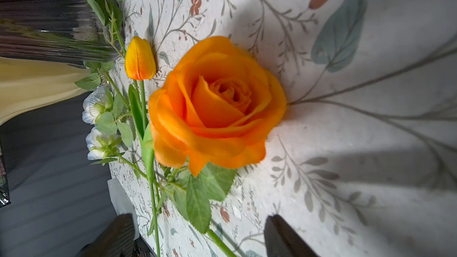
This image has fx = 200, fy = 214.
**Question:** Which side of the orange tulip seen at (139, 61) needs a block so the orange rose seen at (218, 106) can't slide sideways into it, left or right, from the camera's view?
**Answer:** Right.

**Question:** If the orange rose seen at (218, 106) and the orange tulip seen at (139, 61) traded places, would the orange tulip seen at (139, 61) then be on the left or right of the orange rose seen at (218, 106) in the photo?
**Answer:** Right.

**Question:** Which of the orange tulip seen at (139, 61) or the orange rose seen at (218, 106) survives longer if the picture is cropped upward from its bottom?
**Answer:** The orange tulip.

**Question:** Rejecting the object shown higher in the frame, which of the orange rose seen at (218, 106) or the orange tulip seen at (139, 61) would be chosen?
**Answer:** The orange rose.

